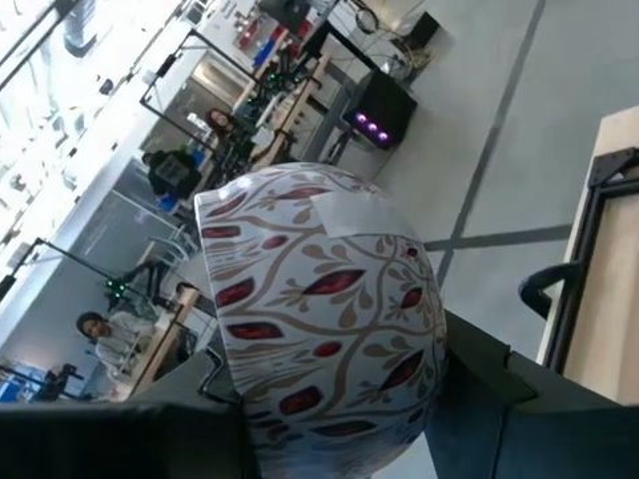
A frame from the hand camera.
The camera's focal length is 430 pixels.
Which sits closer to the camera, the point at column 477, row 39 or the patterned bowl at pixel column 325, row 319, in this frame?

patterned bowl at pixel column 325, row 319

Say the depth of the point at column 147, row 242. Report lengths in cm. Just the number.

408.1

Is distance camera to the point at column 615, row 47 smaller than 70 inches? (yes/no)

no

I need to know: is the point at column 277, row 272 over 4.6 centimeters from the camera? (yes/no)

yes

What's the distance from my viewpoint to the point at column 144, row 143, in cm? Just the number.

407.5

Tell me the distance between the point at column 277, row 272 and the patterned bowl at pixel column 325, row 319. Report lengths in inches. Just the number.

0.4

